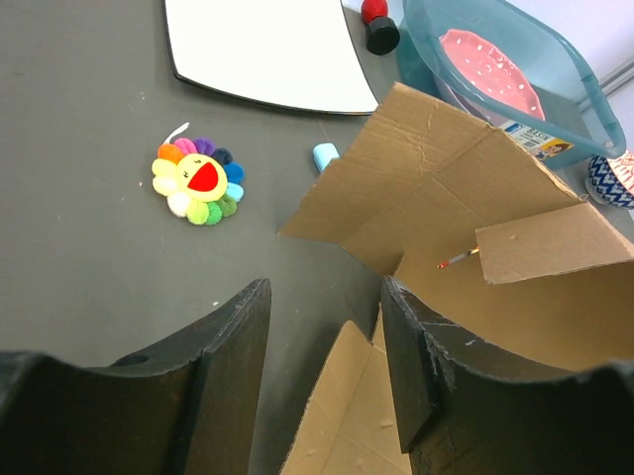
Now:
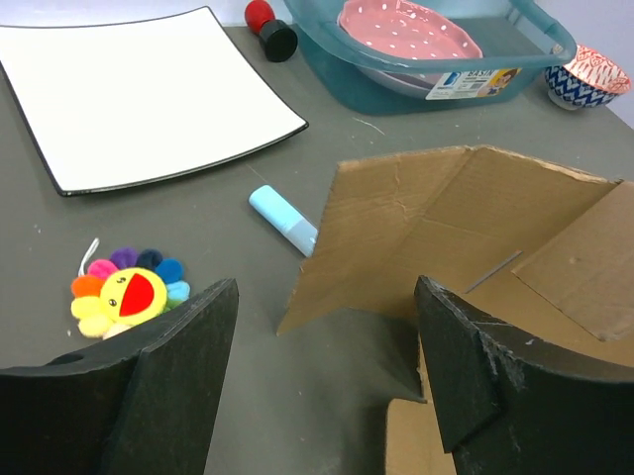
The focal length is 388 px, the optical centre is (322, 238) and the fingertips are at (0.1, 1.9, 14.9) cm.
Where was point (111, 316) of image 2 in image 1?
[181, 184]
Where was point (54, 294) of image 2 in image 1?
[139, 150]
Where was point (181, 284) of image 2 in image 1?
[238, 187]
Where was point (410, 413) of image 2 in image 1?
[356, 342]
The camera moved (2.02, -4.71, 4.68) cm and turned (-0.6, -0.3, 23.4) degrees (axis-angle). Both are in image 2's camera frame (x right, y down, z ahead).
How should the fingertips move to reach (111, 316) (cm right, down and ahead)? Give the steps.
Match in image 1: (181, 184)
Lens distortion: small
Without the rotation = (181, 184) rotated by (0.6, 0.3, -23.4) degrees = (172, 240)
Parallax in y = 240 − 316 = -76 px
Pixels from centre = 240 − 238 = 2 px
Depth = (focal length × move down − pixels from centre × move ahead) / parallax = (388 × (-4.71) − 2 × 4.68) / (-76) = (-1827.48 − 9.36) / (-76) = -1836.84 / (-76) = 24.2 cm
Right of the camera = (x − centre x) × depth / focal length = (111 − 322) × 24.2 / 388 = -13.2 cm
Down from the camera = (y − centre y) × depth / focal length = (316 − 238) × 24.2 / 388 = 4.9 cm
Offset = (right, down, depth) − fingertips = (-13.2, 4.9, 24.2) − (0.1, 1.9, 14.9) = (-13.3, 3.0, 9.3) cm
Is that point where the fingertips would close? no
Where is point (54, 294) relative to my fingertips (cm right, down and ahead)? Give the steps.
Match in image 1: (139, 150)
Lens distortion: small
Without the rotation = (139, 150) rotated by (0.6, 0.3, -23.4) degrees = (121, 226)
Parallax in y = 226 − 294 = -68 px
Pixels from centre = 226 − 238 = -12 px
Depth = (focal length × move down − pixels from centre × move ahead) / parallax = (388 × (-4.71) − (-12) × 4.68) / (-68) = (-1827.48 − (-56.16)) / (-68) = -1771.32 / (-68) = 26.0 cm
Right of the camera = (x − centre x) × depth / focal length = (54 − 322) × 26.0 / 388 = -18.0 cm
Down from the camera = (y − centre y) × depth / focal length = (294 − 238) × 26.0 / 388 = 3.8 cm
Offset = (right, down, depth) − fingertips = (-18.0, 3.8, 26.0) − (0.1, 1.9, 14.9) = (-18.1, 1.9, 11.1) cm
Is that point where the fingertips would close? no
